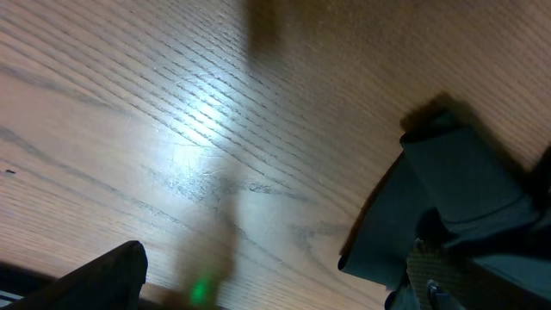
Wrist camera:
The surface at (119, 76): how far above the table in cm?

It's 0.0 centimetres up.

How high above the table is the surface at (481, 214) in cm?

It's 3.9 centimetres up.

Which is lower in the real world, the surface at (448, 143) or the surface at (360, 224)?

It's the surface at (360, 224).

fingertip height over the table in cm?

The tips are 10.6 centimetres up.

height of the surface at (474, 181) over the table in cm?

Its height is 3.2 centimetres.

